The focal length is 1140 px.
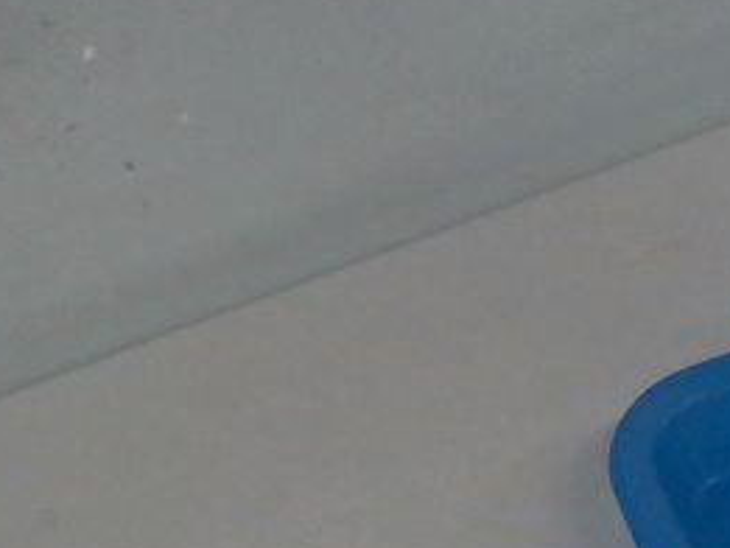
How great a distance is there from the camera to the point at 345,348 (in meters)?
0.450

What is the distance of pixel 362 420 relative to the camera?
1.366 feet

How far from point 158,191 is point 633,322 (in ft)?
0.676

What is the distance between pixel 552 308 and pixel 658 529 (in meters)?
0.139

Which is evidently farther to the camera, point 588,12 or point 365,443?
point 588,12

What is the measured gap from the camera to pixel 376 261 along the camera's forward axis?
0.486 metres

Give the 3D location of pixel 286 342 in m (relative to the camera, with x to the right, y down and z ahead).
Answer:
(-0.031, 0.029, 0.463)

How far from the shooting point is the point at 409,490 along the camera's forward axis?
384 mm

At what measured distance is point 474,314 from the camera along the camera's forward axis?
0.442 meters

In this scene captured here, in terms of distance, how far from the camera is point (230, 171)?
0.488 metres

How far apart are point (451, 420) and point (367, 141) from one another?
0.465ft

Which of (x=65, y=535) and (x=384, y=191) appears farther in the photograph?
(x=384, y=191)

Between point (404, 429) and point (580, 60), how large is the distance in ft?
0.598

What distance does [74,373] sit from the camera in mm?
492

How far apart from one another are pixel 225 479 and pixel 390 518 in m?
0.072

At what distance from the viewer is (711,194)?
45.1cm

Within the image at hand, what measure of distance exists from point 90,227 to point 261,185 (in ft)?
0.241

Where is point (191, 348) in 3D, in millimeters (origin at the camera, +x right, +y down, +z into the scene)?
(-72, 32, 481)

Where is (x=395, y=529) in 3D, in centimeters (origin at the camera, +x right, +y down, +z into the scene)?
(1.0, 8.6, 37.3)

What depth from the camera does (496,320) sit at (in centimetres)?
43.5
